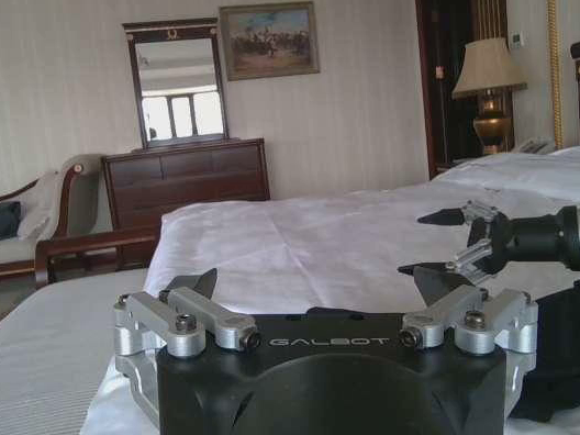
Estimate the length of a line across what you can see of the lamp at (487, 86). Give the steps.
True size: about 58.6 cm
Edge pixels: (466, 44), (509, 129)
Apparent size = sqrt((509 - 466)^2 + (129 - 44)^2) = 95 px
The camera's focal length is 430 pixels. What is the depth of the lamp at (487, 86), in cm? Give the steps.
Distance from the camera = focal length * true size / apparent size = 430 * 58.6 / 95 = 265.2 cm
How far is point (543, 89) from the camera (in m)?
2.552
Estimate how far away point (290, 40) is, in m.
3.706
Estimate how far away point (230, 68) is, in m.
3.623
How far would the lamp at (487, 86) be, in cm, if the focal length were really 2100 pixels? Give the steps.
Distance from the camera = focal length * true size / apparent size = 2100 * 58.6 / 95 = 1295.4 cm
